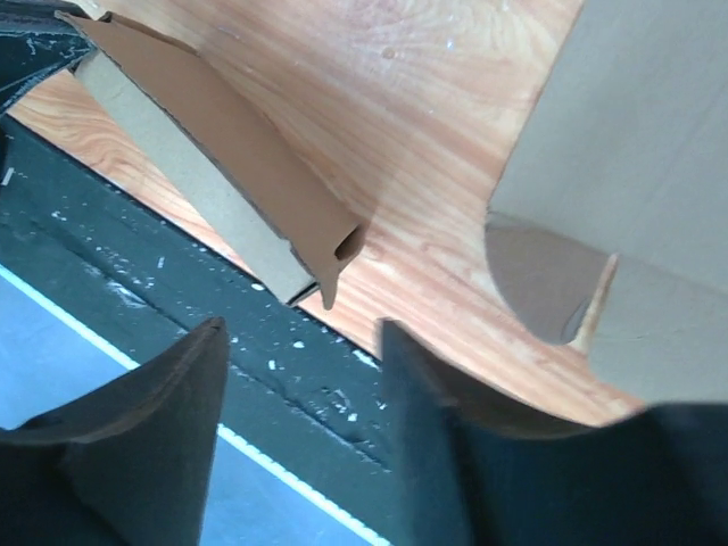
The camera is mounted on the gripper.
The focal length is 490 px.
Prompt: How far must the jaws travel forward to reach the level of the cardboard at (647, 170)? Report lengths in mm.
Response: Approximately 80mm.

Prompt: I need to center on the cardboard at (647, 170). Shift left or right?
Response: Right.

